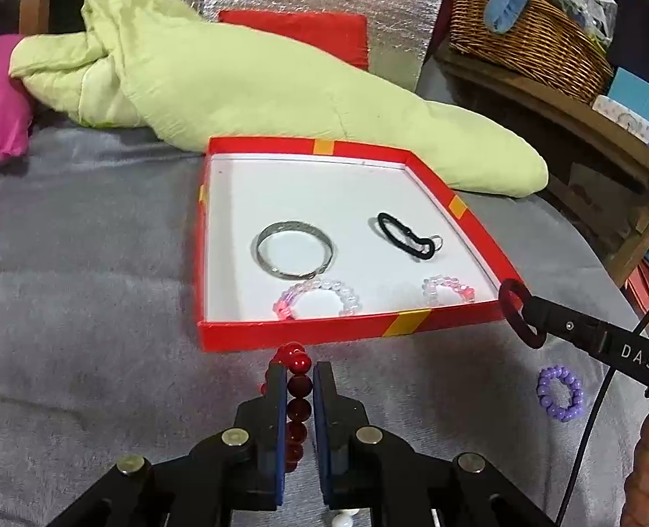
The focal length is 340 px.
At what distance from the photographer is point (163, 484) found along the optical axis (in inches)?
2.28

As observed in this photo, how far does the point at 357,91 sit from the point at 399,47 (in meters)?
0.668

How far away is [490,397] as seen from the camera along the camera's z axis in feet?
0.661

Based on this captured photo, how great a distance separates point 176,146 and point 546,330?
41.6 centimetres

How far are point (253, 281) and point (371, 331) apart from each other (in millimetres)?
92

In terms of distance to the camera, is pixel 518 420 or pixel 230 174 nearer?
pixel 518 420

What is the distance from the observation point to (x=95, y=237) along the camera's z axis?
0.788ft

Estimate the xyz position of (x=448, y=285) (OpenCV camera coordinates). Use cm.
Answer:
(10.7, 1.7, 27.4)

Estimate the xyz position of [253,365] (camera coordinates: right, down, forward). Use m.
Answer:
(-0.042, 0.061, 0.190)

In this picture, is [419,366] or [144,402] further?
[419,366]

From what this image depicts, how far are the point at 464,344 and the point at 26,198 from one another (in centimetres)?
46.9

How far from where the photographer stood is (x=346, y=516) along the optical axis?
130mm

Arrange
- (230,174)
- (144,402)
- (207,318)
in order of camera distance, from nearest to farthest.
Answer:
(144,402), (207,318), (230,174)

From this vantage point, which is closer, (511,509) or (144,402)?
(511,509)

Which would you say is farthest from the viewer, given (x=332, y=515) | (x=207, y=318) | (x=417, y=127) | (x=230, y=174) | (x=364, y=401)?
(x=417, y=127)

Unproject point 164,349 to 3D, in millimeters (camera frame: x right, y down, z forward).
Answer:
(-97, 52, 182)

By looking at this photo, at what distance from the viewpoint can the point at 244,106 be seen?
35.2 cm

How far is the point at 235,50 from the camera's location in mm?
328

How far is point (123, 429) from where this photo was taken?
0.135 m

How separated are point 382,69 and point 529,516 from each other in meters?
1.080

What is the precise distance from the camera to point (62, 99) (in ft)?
0.934

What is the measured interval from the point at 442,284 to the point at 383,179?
178mm

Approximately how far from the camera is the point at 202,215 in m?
0.246
